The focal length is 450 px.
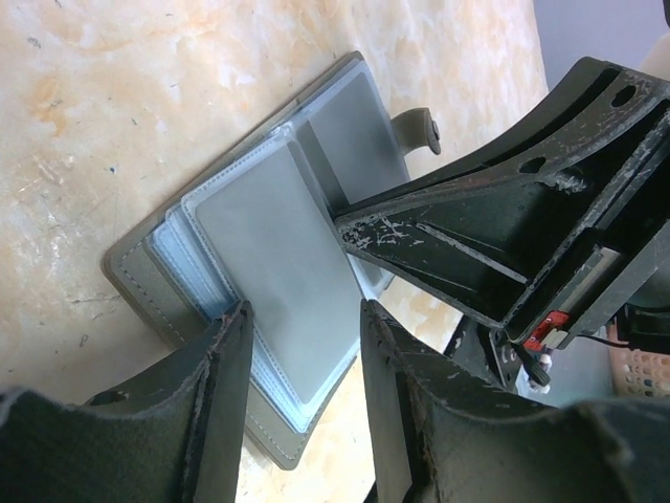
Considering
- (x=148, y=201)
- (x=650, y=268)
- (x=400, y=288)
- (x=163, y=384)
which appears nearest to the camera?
(x=163, y=384)

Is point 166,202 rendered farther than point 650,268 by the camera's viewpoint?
No

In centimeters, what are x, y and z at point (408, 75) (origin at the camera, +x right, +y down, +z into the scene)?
(4.2, -10.2, 26.7)

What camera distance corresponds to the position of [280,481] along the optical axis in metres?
0.17

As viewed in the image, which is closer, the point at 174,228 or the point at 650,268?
the point at 174,228

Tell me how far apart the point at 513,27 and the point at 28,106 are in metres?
0.44

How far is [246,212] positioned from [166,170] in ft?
0.10

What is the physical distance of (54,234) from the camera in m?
0.11

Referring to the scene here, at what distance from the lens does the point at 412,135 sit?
239mm

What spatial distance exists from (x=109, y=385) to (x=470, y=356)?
0.833ft

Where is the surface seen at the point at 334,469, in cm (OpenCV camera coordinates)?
(-0.1, 9.8, 20.2)

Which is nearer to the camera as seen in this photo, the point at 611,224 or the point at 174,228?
the point at 174,228

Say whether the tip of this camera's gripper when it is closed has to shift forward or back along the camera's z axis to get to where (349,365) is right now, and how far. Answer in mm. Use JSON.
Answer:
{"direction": "forward", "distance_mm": 59}

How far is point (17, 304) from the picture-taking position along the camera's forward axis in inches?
4.12

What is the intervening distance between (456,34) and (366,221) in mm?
213

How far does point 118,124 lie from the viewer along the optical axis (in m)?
0.13

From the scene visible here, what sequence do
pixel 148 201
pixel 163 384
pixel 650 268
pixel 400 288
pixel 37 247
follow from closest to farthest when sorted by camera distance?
pixel 163 384 → pixel 37 247 → pixel 148 201 → pixel 650 268 → pixel 400 288

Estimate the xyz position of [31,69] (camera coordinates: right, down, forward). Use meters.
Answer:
(-0.077, -0.046, 0.109)

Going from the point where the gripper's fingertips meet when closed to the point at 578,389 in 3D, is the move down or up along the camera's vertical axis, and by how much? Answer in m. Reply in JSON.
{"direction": "down", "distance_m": 0.148}

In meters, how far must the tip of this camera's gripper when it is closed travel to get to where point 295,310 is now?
0.03

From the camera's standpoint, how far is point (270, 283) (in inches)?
6.60

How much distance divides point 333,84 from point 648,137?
4.73 inches

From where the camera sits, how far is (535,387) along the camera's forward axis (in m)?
0.42

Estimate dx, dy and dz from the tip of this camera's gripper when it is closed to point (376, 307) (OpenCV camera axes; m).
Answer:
(0.022, -0.003, -0.014)

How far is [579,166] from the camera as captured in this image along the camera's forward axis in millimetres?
165

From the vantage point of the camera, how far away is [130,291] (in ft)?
0.42
